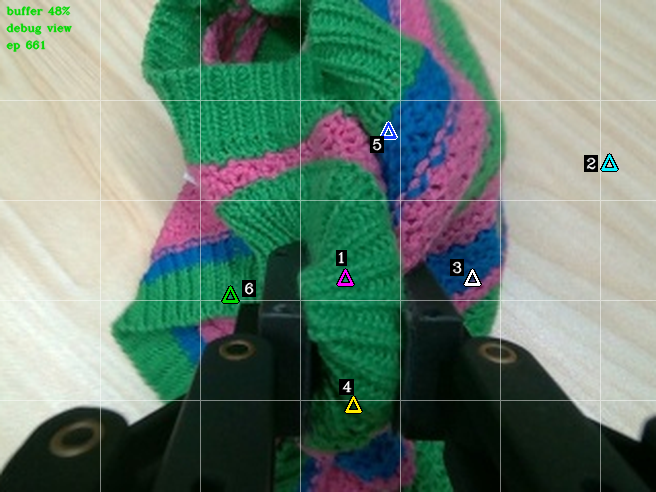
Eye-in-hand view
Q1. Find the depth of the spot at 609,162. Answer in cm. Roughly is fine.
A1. 16 cm

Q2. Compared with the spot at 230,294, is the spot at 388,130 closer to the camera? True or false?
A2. true

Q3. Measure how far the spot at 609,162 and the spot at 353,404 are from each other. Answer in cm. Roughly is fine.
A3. 14 cm

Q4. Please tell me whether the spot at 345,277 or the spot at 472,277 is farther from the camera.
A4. the spot at 472,277

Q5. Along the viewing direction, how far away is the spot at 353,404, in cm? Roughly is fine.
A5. 8 cm

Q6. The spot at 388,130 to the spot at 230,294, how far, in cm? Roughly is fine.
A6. 6 cm

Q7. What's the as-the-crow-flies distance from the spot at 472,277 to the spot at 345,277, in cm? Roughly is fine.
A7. 4 cm

